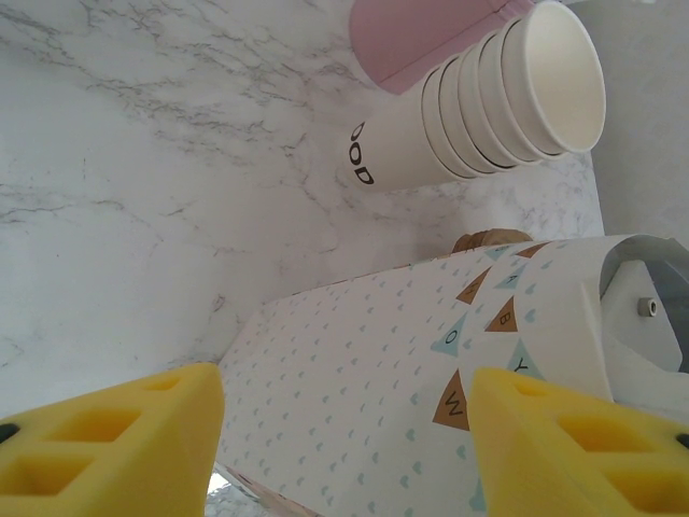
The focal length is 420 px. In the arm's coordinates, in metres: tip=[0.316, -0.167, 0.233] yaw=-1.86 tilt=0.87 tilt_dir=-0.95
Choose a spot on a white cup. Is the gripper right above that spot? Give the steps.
White cup: pixel (551, 65)
Going straight down, the gripper lands at: (149, 338)
Gap right in the picture ≈ 0.161 m
Gap up in the picture ≈ 0.157 m
Picture right, in the arm's axes = (cos(yaw), sin(yaw)) = (cos(-1.86), sin(-1.86)) = (-0.285, -0.958)
Picture up, in the arm's axes = (-sin(yaw), cos(yaw)) = (0.958, -0.285)
Move = gap right × picture right + gap up × picture up = 0.161 × (-0.285, -0.958) + 0.157 × (0.958, -0.285) = (0.105, -0.199) m
Target = tip + move = (0.316, -0.167) + (0.105, -0.199) = (0.421, -0.366) m
Length of the move = √(0.105² + (-0.199)²) = 0.225 m
Lined up (within 0.02 m)? 0.225 ≥ 0.02, so no
